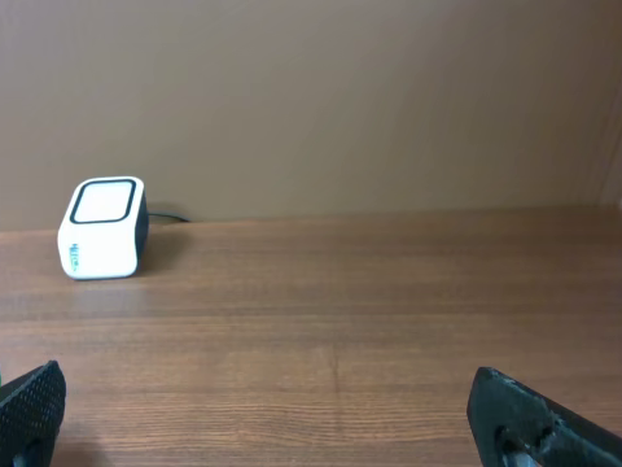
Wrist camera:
- i need the depth for point <618, 359>
- approximately 38.2 cm
- what is distance of point <423, 440> to the camera
- approximately 30.1 cm
- How much distance separates the camera from point <364, 110>?
- approximately 58.5 cm
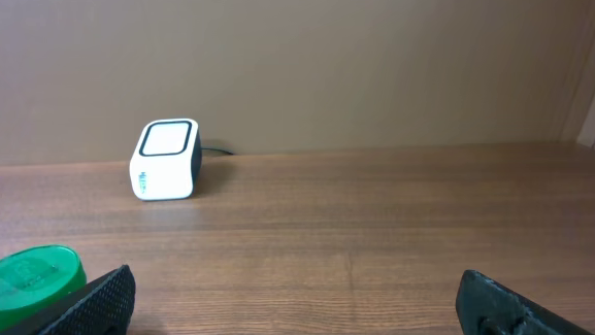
- i need the depth for point <281, 108>
- approximately 60.3 cm
- what is distance of point <482, 306> to the camera
- approximately 8.3 cm
- How much distance separates the camera from point <384, 206>?
- approximately 46.5 cm
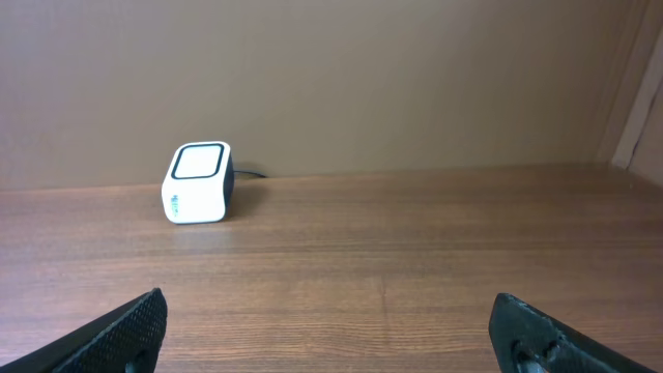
- i need the depth for point <193, 40>
- approximately 53.8 cm
- what is distance of point <551, 220> to the camera
- approximately 47.4 cm
- How much distance separates the camera from point <112, 116>?
- approximately 58.6 cm
